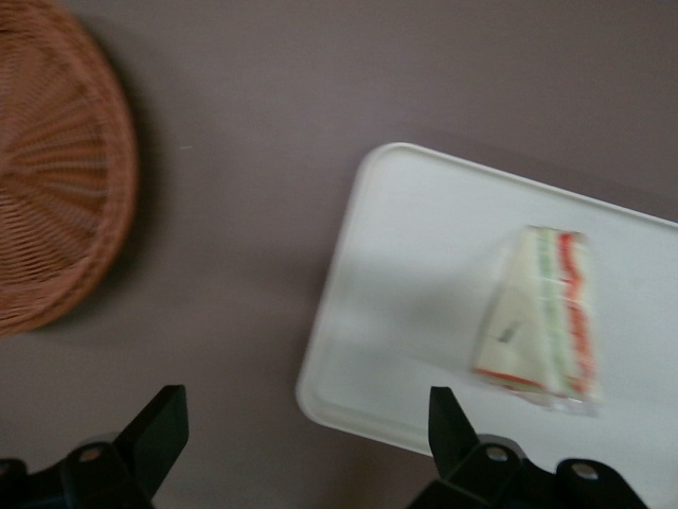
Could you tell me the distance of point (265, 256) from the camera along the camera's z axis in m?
0.37

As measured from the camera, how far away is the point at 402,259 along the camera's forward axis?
0.36 metres

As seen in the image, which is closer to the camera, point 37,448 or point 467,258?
point 467,258

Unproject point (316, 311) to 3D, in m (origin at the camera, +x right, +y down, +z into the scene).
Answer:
(-0.023, 0.047, 0.376)

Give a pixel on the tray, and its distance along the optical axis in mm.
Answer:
(413,276), 365 mm

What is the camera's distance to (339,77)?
1.124ft

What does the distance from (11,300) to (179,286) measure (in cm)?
14.2

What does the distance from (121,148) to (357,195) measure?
18.9 centimetres

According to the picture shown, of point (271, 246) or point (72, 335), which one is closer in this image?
point (271, 246)

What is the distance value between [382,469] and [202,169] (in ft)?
1.08

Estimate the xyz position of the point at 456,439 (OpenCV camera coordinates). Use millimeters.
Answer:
(32, 50, 114)

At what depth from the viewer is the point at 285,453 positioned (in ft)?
1.32

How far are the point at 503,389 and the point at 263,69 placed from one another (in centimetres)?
35.5

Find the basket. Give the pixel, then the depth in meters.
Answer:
(53,170), 0.356 meters

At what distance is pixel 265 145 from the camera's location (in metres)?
0.35

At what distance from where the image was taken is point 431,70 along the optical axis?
1.107ft

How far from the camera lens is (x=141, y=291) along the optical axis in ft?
1.25

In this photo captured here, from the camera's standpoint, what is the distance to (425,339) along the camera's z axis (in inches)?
14.73

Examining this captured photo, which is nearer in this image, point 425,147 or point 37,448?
point 425,147
